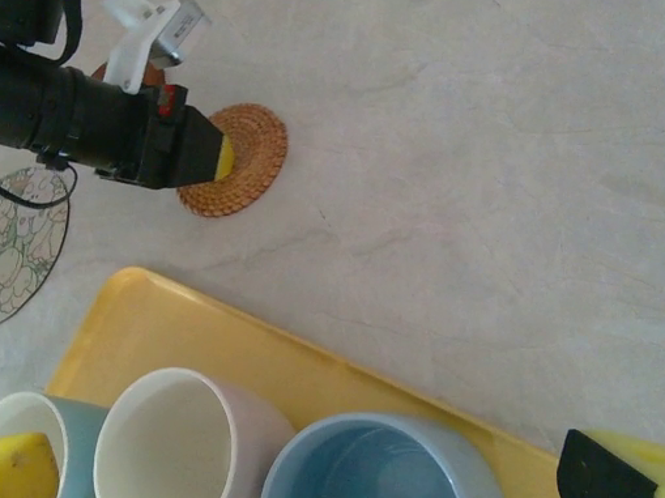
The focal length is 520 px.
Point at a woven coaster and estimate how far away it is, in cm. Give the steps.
Location: (258, 135)
Opposite edges: (212, 215), (262, 106)
Apparent size = √((262 − 212)² + (215 − 106)²) = 120 px
Actual size ≈ 10.2 cm
Distance from the camera = focal length × actual size / apparent size = 520 × 10.2 / 120 = 44.2 cm
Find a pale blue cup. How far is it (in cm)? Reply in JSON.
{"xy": [374, 494], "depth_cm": 28.3}
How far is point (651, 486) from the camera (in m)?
0.070
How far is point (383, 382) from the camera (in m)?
0.306
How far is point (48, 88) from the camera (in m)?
0.296
